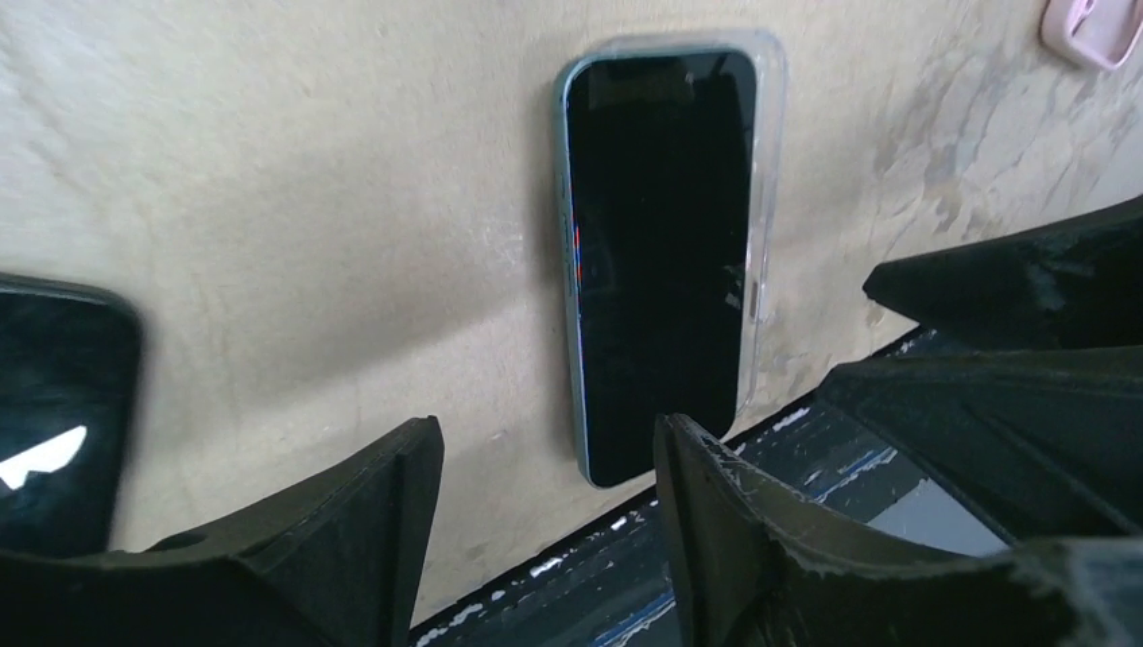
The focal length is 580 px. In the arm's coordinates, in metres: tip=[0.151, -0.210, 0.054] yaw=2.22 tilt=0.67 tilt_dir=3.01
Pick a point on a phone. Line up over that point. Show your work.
Phone: pixel (657, 113)
Where the gripper would land: (480, 357)
Error right in the picture ≈ 0.055 m
Error up in the picture ≈ 0.074 m
Picture right, in the arm's axes = (cos(yaw), sin(yaw)) = (cos(2.22), sin(2.22)) = (-0.605, 0.797)
Picture up, in the arm's axes = (-sin(yaw), cos(yaw)) = (-0.797, -0.605)
Move = error right × picture right + error up × picture up = 0.055 × (-0.605, 0.797) + 0.074 × (-0.797, -0.605) = (-0.092, -0.001) m
Goal = tip + move = (0.151, -0.210) + (-0.092, -0.001) = (0.059, -0.211) m
Length of the move = √((-0.092)² + (-0.001)²) = 0.092 m
Lined up before moving (within 0.02 m)? 0.092 ≥ 0.02, so no
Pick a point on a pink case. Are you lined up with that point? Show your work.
Pink case: pixel (1101, 41)
Where the gripper would land: (480, 357)
Error right in the picture ≈ 0.346 m
Error up in the picture ≈ 0.109 m
Picture right, in the arm's axes = (cos(yaw), sin(yaw)) = (cos(2.22), sin(2.22)) = (-0.605, 0.797)
Picture up, in the arm's axes = (-sin(yaw), cos(yaw)) = (-0.797, -0.605)
Move = error right × picture right + error up × picture up = 0.346 × (-0.605, 0.797) + 0.109 × (-0.797, -0.605) = (-0.296, 0.210) m
Goal = tip + move = (0.151, -0.210) + (-0.296, 0.210) = (-0.145, 0.000) m
Length of the move = √((-0.296)² + 0.210²) = 0.363 m
Lined up (within 0.02 m)? 0.363 ≥ 0.02, so no
